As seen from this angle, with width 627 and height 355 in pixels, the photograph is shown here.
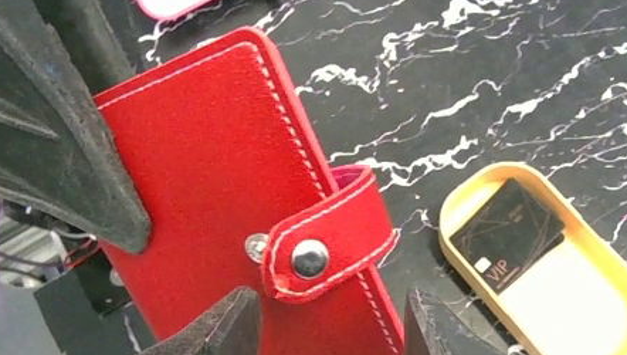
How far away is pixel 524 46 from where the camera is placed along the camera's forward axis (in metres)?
0.606

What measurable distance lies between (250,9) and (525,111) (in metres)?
0.299

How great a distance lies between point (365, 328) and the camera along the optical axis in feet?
0.529

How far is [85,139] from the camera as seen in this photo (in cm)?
16.0

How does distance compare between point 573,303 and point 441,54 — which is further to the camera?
point 441,54

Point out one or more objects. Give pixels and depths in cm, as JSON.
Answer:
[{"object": "dark credit card", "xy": [504, 236], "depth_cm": 50.4}, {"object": "tan oval tray", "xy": [595, 323], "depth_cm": 48.8}]

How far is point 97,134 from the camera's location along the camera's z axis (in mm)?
161

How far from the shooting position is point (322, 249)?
0.479ft

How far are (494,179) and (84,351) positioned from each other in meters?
0.387

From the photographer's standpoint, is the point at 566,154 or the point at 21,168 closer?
the point at 21,168

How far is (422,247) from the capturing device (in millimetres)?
538

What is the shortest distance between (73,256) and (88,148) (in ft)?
1.472

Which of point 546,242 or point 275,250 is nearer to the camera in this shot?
point 275,250

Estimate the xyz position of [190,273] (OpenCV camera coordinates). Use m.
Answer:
(-0.034, 0.027, 0.172)

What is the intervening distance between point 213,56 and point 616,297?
458 millimetres

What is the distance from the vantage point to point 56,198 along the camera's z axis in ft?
0.565

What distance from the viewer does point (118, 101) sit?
0.525 ft

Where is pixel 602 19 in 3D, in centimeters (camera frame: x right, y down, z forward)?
(29.0, -15.9, 60.9)
